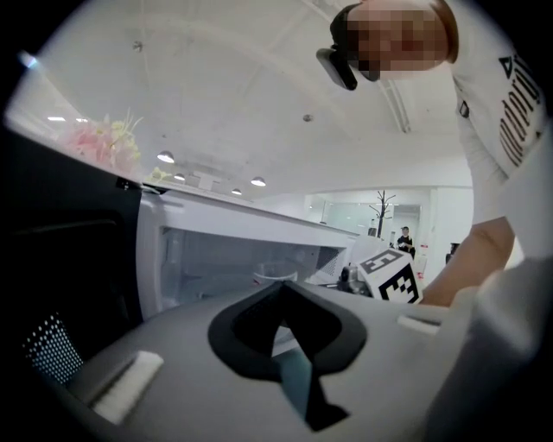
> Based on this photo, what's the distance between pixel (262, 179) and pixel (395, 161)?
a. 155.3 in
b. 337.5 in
a.
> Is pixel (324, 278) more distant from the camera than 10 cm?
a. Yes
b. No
a.
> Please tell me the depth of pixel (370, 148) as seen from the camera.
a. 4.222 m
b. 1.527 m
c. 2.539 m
c.
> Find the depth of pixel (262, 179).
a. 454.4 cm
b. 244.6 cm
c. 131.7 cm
a.
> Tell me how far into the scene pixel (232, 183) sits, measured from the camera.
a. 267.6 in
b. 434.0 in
a.
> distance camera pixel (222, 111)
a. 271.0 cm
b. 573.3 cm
a.
